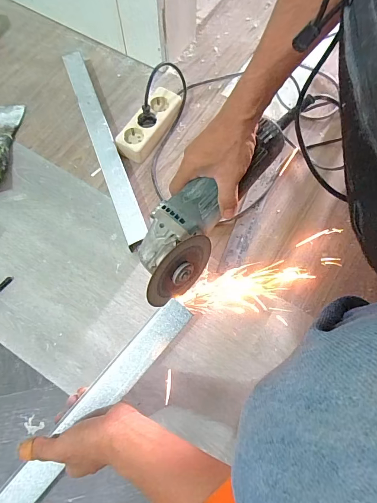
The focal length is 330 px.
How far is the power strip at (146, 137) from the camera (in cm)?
64.2
